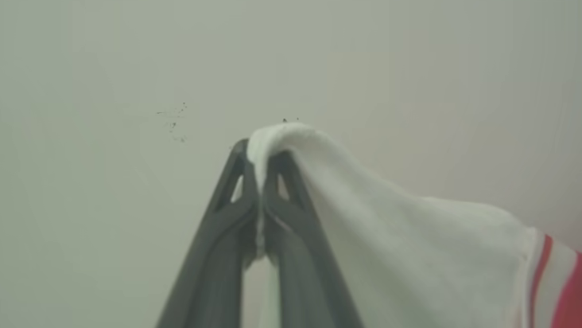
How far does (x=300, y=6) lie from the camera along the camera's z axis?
1.246ft

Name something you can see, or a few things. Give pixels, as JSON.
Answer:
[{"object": "white sleeve", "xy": [404, 246]}]

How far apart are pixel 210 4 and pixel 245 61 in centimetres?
6.6

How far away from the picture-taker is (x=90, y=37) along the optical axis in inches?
14.34

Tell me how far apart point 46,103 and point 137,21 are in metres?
0.122

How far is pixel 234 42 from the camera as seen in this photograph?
0.379m

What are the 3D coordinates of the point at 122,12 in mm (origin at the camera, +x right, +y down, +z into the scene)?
(-166, -150, 365)

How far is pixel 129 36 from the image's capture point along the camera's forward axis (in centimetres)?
36.9

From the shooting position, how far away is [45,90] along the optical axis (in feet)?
1.207

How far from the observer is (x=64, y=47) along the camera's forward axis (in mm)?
363

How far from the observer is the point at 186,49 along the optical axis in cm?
37.6

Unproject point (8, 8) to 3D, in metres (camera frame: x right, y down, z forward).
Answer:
(-0.276, -0.151, 0.350)

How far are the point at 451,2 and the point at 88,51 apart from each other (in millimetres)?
372

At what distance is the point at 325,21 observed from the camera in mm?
386
